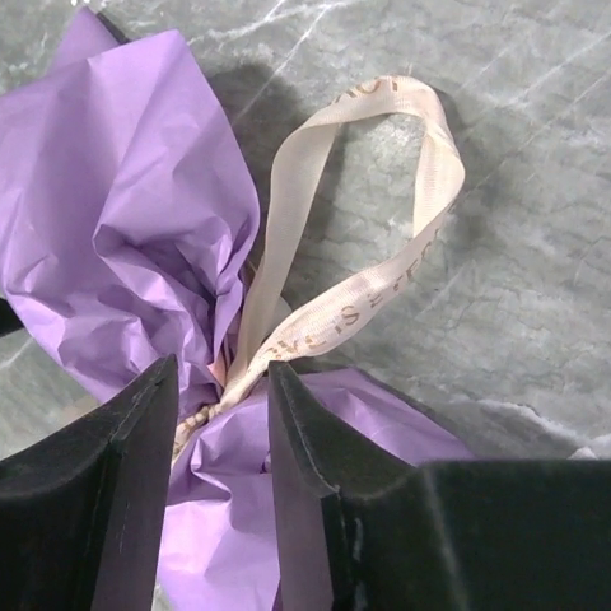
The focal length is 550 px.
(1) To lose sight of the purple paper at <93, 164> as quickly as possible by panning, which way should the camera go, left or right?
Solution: right
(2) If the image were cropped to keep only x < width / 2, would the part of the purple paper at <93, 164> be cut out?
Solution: no
